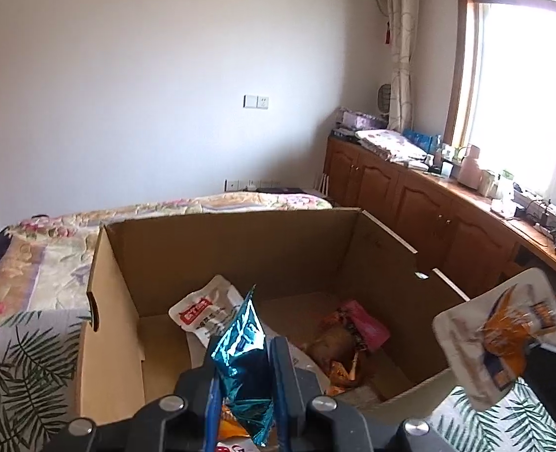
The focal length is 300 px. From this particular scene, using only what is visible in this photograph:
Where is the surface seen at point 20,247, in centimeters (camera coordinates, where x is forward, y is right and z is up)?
(73.2, -84.6, -3.8)

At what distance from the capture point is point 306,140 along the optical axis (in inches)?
84.49

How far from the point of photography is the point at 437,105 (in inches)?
65.24

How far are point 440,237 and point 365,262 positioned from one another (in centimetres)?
121.0

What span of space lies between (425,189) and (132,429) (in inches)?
63.01

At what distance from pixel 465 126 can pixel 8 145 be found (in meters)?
2.851

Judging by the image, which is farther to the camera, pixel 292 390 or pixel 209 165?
pixel 209 165

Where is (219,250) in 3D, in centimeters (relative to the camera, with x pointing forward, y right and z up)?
(31.9, -6.3, -2.5)

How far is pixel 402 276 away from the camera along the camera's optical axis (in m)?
0.304

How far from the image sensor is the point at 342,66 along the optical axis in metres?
1.966

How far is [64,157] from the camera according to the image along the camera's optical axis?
150.5 centimetres

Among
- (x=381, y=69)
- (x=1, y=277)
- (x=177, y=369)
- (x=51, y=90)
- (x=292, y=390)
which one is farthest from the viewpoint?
(x=381, y=69)

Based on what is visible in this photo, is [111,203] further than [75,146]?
Yes

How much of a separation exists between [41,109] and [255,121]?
139.4cm

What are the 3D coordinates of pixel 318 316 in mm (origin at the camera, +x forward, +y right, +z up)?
(360, 52, -111)

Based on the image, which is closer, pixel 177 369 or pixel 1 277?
pixel 177 369

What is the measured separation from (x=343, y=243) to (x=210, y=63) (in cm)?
170.3

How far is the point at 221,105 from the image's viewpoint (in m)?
1.804

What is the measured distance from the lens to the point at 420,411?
0.196 meters

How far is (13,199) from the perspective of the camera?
1.431m

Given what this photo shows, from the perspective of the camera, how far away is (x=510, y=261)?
0.980m

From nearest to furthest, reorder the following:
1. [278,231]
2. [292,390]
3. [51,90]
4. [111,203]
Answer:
1. [292,390]
2. [278,231]
3. [51,90]
4. [111,203]

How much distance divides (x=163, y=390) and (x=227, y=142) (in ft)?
6.091
